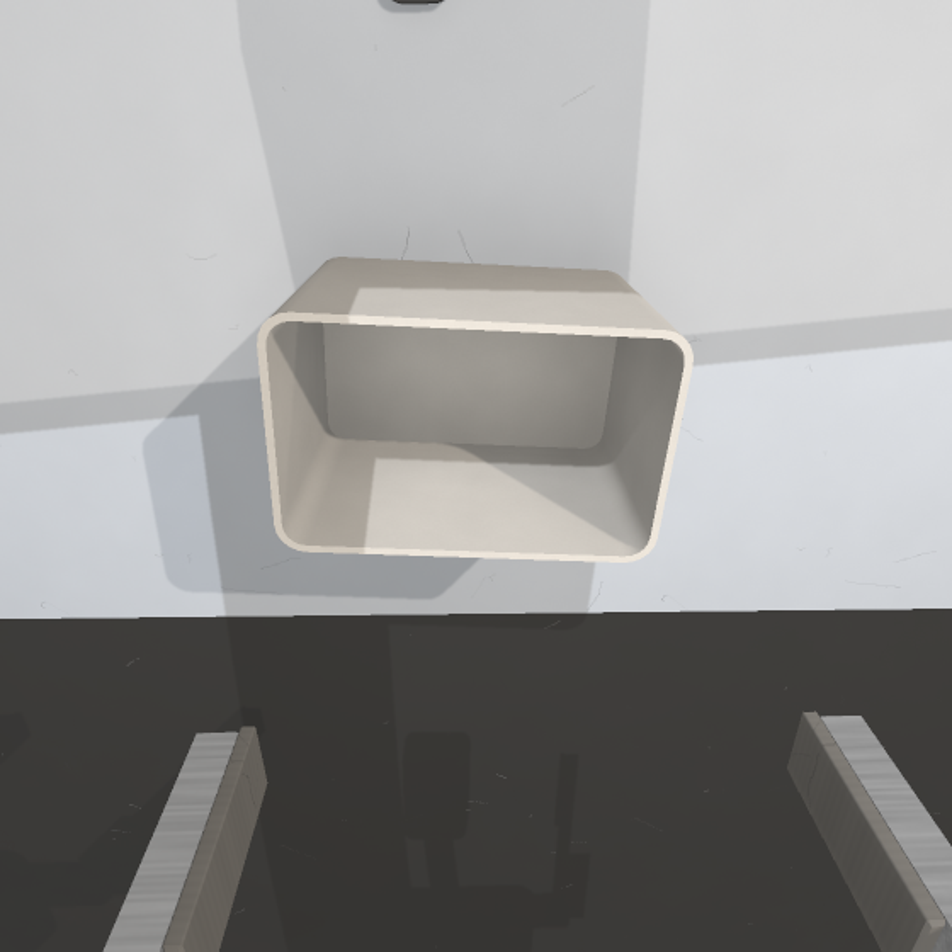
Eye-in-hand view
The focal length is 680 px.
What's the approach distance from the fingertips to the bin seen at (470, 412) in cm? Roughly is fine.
18 centimetres

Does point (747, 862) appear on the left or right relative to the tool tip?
right

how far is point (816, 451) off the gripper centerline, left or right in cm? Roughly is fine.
right 14 centimetres

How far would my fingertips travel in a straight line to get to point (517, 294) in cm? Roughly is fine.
14 centimetres

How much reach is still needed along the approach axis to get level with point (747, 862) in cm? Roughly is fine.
18 centimetres

